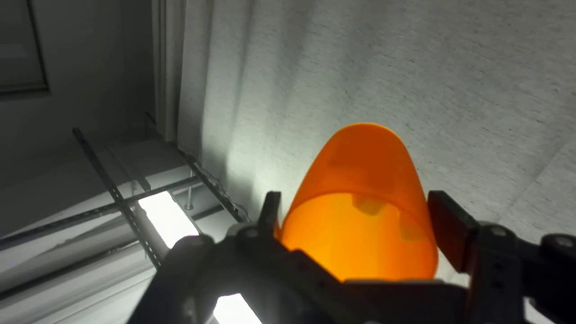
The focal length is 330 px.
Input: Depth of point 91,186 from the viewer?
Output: 273.2 cm.
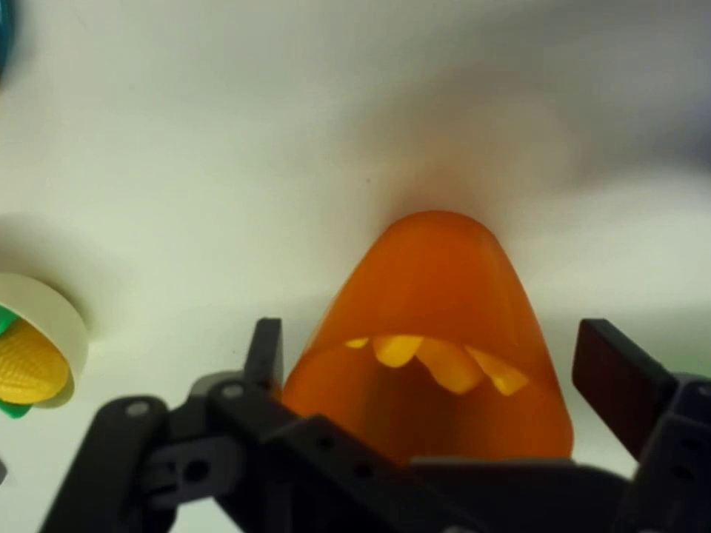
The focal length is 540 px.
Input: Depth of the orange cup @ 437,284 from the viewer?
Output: 15.4 cm.
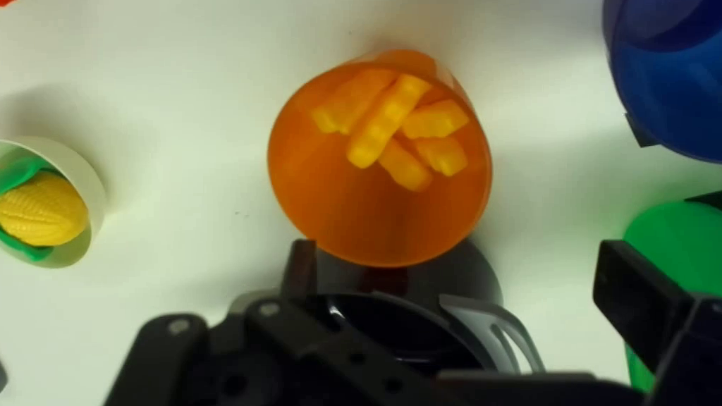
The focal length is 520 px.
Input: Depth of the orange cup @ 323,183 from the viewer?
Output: 21.4 cm.
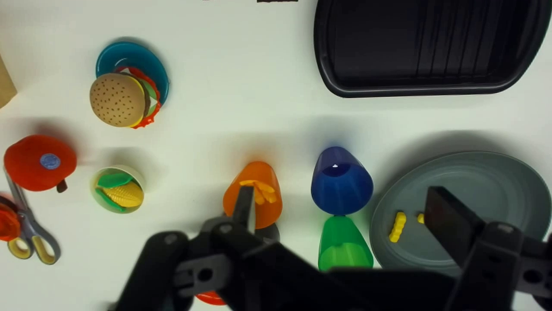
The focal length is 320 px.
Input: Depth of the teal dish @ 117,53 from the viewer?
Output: 41.6 cm.
